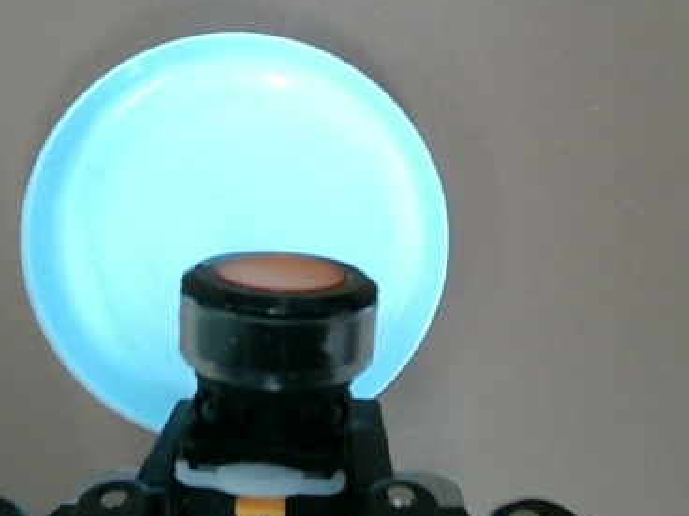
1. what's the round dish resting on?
it's on a plain greyish-brown surface.
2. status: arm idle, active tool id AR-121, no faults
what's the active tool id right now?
AR-121
3. The spot at (x=276, y=346) further away than the surface at (x=317, y=150)? True or false?
False
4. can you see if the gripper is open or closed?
can't tell, no jaws clearly visible
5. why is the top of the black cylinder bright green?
it's not green, it's orange-brown
